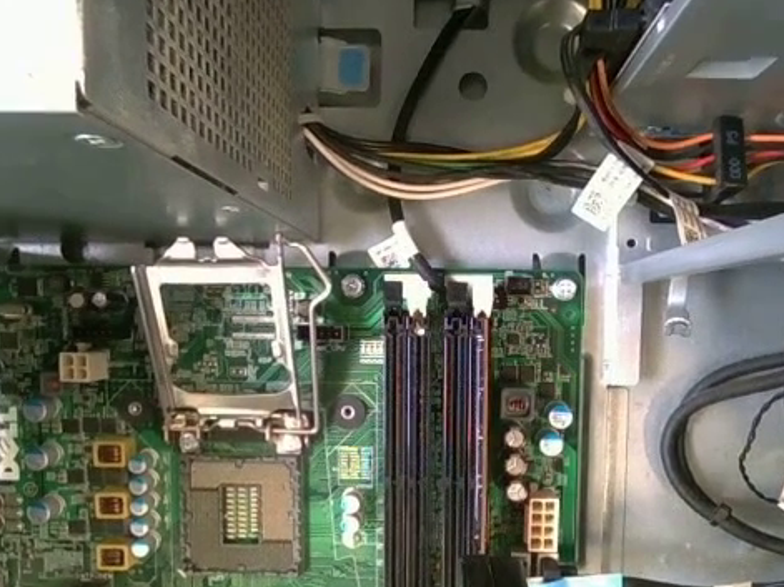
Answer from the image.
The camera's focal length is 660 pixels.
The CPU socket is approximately 4 cm in width.
